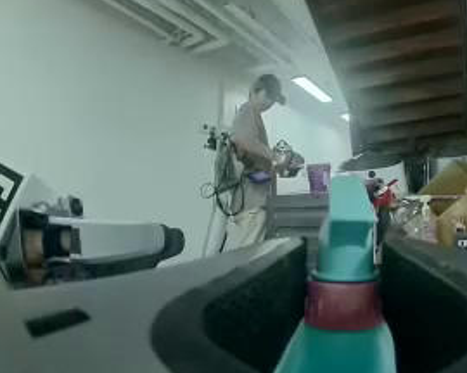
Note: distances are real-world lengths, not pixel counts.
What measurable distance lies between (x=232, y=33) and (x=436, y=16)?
6.317ft

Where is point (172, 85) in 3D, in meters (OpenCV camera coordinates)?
(-0.614, -0.903, 2.459)

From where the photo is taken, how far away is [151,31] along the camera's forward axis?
88.52 inches

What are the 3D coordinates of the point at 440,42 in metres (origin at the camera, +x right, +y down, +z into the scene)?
(1.574, -1.110, 1.392)

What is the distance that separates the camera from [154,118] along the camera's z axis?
2.38m

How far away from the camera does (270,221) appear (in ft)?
4.49

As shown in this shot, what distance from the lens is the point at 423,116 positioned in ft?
6.84

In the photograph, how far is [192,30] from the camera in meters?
2.18

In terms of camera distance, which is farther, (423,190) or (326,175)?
(326,175)

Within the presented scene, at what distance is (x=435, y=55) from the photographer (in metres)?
1.59

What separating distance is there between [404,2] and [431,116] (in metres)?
1.26

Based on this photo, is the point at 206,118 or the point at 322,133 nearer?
the point at 206,118

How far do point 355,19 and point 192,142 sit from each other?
1888mm

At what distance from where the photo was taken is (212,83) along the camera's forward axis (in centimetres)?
278.2

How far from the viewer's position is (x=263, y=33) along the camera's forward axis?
7.295ft

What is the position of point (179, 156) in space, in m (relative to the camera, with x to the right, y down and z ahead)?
(-0.504, -0.266, 2.561)

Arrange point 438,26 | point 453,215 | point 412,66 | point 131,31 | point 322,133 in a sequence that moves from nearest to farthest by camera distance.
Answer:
1. point 453,215
2. point 438,26
3. point 412,66
4. point 131,31
5. point 322,133

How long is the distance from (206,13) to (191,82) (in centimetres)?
69.8

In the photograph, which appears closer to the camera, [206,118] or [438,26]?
[438,26]

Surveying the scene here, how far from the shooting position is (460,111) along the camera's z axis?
71.34 inches

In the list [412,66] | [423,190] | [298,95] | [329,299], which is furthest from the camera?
[298,95]

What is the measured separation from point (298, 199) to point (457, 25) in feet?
6.27

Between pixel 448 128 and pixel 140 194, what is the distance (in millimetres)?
3046
